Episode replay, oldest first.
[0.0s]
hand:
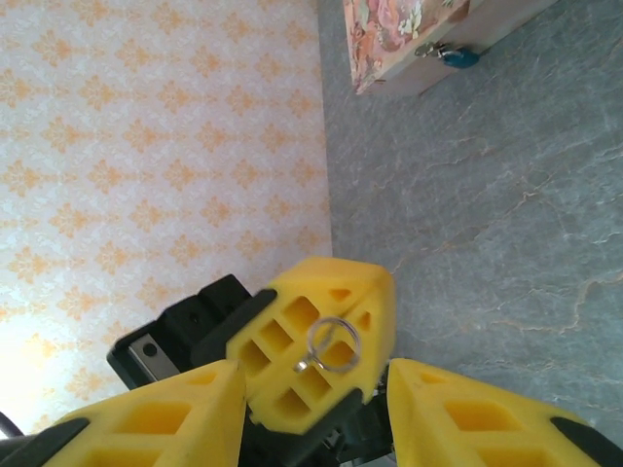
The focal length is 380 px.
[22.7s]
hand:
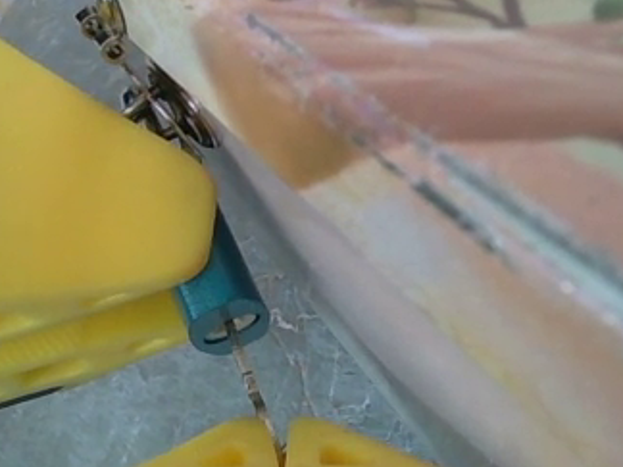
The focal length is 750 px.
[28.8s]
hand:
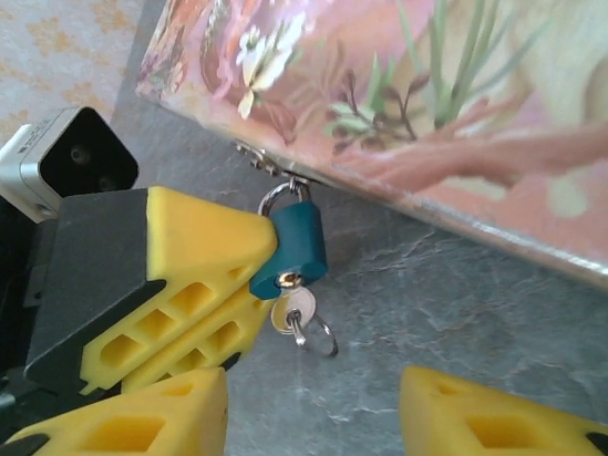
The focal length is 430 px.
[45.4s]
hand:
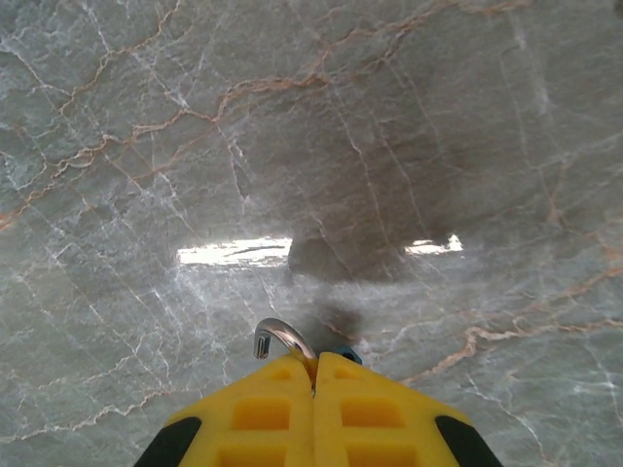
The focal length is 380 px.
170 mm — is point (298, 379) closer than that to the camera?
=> Yes.
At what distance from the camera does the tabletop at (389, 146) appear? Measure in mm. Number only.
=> 98
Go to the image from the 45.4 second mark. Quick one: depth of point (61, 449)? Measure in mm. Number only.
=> 169
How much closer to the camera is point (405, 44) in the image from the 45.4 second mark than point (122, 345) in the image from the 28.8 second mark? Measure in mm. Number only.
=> 33
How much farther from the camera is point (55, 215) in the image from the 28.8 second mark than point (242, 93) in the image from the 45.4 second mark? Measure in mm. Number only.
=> 78
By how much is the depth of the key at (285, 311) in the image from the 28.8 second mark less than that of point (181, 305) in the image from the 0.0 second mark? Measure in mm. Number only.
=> 35
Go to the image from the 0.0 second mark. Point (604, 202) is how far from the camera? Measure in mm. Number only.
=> 296
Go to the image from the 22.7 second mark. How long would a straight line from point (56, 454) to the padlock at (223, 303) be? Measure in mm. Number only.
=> 224
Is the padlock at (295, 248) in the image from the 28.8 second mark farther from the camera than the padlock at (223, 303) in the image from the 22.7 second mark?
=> Yes.
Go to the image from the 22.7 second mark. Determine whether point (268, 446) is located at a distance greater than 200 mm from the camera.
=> No.
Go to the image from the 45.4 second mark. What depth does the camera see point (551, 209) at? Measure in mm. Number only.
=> 99
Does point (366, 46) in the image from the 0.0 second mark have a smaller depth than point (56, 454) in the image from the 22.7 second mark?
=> No.
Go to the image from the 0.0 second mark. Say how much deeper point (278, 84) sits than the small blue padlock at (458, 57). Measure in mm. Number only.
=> 401
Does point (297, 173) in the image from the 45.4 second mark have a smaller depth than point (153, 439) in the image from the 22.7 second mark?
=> Yes.
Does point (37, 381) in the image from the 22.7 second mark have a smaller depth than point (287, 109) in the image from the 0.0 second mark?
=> Yes.
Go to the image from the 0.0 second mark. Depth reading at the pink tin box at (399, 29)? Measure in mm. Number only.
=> 378
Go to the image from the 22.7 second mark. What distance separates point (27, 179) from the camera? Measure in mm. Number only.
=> 84
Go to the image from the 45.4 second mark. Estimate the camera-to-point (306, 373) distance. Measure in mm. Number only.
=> 80
